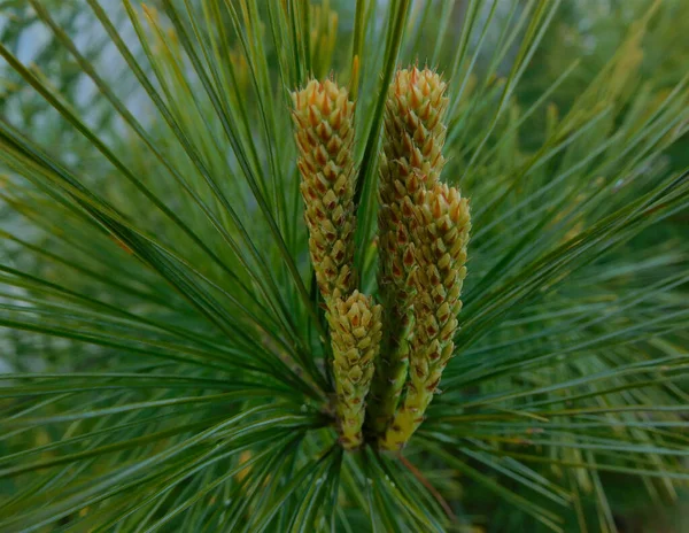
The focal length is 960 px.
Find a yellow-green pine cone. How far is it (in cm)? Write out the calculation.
Location: (396, 218)
Edge pixels: (379, 432), (417, 70)
Size in pixels = √((417 - 379)² + (432 - 70)²) = 364 px
Real size ≈ 8.8 cm
Distance from the camera = focal length × real size / size in pixels = 960 × 8.8 / 364 = 23.2 cm
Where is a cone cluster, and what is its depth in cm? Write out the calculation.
Location: (407, 249)
Edge pixels: (393, 446), (396, 74)
Size in pixels = √((396 - 393)² + (446 - 74)²) = 372 px
Real size ≈ 8.9 cm
Distance from the camera = focal length × real size / size in pixels = 960 × 8.9 / 372 = 23.0 cm
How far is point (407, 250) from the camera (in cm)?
23.1
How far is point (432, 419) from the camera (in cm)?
27.5
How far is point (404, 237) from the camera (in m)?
0.233
